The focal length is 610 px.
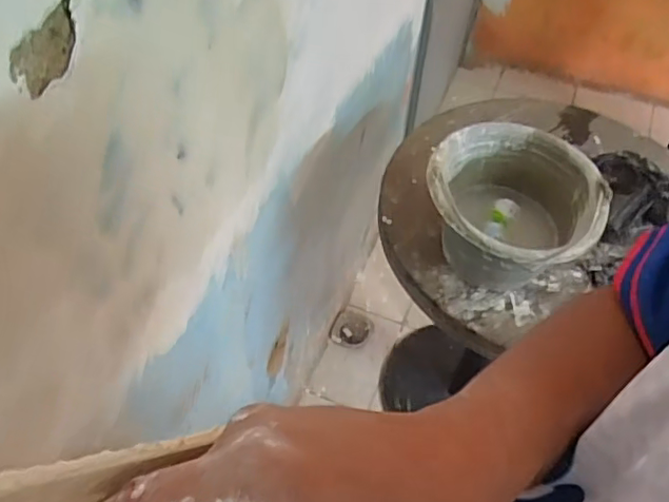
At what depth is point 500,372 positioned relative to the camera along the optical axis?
0.297 meters

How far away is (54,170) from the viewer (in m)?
0.483

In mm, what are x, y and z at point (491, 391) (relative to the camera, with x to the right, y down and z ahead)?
(71, 64, 276)

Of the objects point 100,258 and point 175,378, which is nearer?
point 100,258

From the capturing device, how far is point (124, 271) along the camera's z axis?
2.056 feet

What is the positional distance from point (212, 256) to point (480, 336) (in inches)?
16.30

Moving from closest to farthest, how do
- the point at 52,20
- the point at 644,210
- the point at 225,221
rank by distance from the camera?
1. the point at 52,20
2. the point at 225,221
3. the point at 644,210

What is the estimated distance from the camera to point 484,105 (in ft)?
3.984

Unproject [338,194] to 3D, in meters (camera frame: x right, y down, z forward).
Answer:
(0.012, -0.155, 1.662)

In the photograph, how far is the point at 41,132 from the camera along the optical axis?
17.87 inches

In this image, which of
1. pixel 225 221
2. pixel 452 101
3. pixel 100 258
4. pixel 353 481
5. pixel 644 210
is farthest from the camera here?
pixel 452 101

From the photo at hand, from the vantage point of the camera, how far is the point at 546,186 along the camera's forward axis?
94.6 cm

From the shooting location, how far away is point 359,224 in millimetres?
1813

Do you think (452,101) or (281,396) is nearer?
(281,396)

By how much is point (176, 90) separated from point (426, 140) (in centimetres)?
67.2

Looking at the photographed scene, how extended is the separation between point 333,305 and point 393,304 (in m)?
0.187

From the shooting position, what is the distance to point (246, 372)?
112.3cm

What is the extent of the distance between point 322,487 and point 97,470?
0.076 metres

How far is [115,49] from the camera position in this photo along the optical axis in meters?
0.480

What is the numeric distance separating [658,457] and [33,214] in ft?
1.497

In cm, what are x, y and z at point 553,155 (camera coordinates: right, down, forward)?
(33.3, -14.5, 91.9)

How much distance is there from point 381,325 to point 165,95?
1.321m

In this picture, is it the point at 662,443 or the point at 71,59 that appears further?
the point at 71,59
